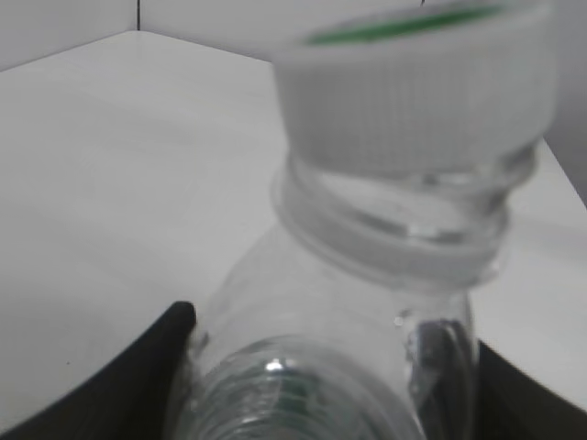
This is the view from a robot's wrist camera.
[request] Distance of the bottle located at (367,303) from the lens? Tell me briefly.
[reply] Roughly 28.4 centimetres from the viewpoint.
[request] How far is the point at (441,296) away from the point at (558,165)? Tell me briefly.
[reply] Somewhere around 32.2 centimetres.
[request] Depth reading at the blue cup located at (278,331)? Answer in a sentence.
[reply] I'd need a view that shows the blue cup, and this one doesn't.
